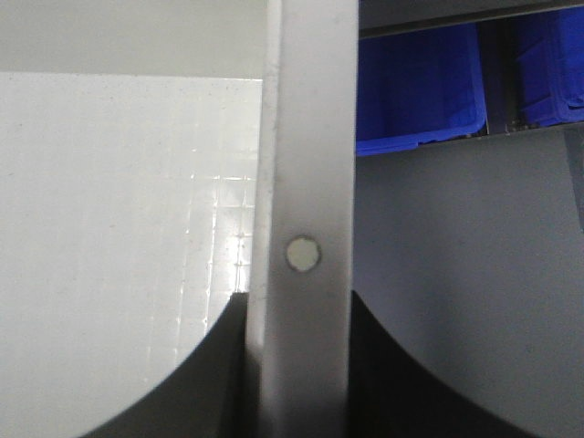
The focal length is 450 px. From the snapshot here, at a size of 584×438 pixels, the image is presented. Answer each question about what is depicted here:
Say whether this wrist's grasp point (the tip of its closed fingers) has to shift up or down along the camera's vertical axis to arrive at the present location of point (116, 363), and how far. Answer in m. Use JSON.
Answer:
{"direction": "down", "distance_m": 0.070}

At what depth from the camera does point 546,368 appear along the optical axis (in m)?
0.998

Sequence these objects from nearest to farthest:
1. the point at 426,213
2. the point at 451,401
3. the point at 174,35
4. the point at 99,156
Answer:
the point at 451,401 → the point at 174,35 → the point at 99,156 → the point at 426,213

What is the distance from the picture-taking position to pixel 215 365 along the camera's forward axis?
8.6cm

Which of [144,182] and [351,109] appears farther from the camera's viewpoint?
[144,182]

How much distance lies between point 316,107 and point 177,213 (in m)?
0.230

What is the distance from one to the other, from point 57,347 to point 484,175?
0.983 meters

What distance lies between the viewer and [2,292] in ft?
1.031

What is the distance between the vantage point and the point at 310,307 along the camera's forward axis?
0.261 feet

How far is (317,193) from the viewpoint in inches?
3.18

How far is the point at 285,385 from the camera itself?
8.2cm

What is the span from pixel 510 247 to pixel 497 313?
15.1 cm

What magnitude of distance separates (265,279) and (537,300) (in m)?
1.105

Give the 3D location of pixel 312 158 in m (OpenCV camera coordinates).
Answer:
(0.004, -0.009, 0.083)

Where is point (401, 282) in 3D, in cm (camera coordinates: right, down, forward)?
(25.1, 17.9, 103.9)

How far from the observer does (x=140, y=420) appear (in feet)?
0.224

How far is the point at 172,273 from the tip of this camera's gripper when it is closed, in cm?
18.9

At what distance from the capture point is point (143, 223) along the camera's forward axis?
0.293 meters

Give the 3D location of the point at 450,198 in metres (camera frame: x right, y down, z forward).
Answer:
(0.371, -0.014, 1.064)

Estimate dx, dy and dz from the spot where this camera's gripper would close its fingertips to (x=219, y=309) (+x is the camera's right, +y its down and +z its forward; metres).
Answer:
(-0.048, 0.039, 0.173)

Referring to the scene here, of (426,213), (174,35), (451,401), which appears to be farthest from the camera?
(426,213)

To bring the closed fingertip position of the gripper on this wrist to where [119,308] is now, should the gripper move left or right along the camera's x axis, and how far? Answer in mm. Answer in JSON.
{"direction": "left", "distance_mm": 110}

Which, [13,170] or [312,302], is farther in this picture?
[13,170]

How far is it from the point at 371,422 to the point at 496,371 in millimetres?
1073

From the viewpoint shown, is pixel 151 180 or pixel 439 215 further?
pixel 439 215

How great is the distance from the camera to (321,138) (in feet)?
0.275

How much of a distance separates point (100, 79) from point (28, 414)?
0.733 ft
